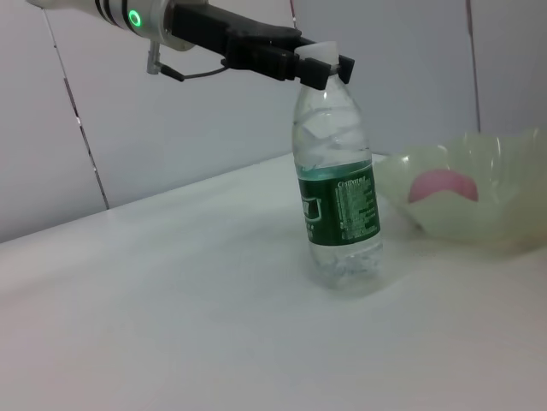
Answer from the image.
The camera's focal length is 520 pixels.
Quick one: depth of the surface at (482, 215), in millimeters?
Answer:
425 millimeters
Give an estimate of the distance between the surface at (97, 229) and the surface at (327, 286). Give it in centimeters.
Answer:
43.2 centimeters
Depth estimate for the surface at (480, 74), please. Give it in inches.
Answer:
24.2 inches
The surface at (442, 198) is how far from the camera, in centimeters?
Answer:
42.8 centimeters
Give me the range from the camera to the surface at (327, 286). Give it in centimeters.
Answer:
44.5 centimeters
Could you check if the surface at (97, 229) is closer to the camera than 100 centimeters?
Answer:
Yes
